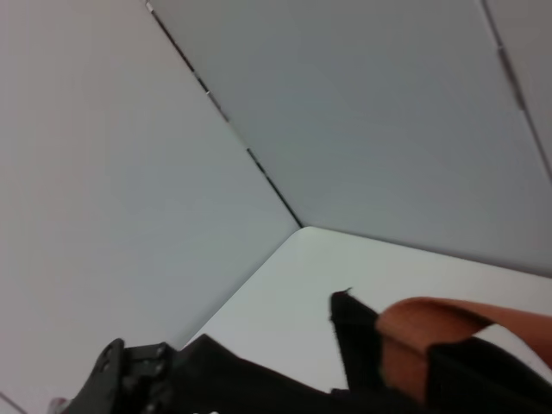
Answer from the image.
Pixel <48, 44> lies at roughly 57.7cm from the camera.
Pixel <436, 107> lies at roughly 38.2cm from the camera.
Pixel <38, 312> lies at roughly 59.9cm from the camera.
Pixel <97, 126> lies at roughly 61.2cm from the camera.
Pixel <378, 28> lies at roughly 37.0cm from the camera.
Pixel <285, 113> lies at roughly 55.0cm from the camera.
